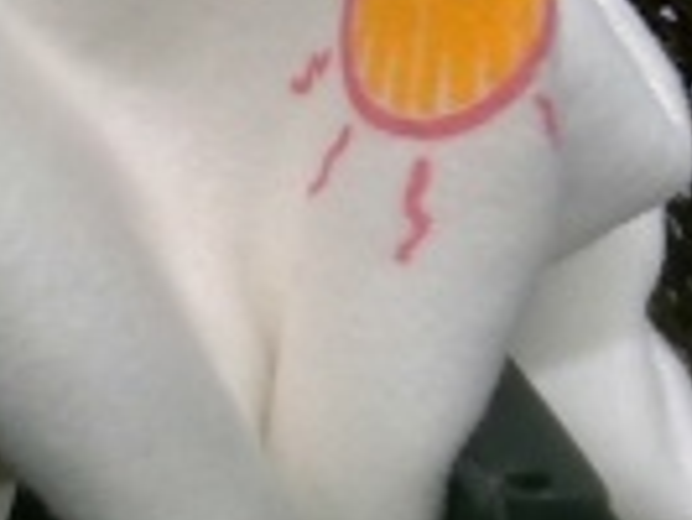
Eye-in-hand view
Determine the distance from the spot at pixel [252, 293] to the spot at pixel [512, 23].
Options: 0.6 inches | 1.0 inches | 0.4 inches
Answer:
1.0 inches
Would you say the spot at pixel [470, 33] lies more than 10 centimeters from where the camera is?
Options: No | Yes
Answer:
No
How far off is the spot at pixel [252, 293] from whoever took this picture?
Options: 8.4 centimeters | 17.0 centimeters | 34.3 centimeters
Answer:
8.4 centimeters
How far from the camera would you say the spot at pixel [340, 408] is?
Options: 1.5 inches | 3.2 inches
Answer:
3.2 inches
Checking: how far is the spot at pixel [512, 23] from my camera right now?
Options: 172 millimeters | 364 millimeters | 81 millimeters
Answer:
81 millimeters
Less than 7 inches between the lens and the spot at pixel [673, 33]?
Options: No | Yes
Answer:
No
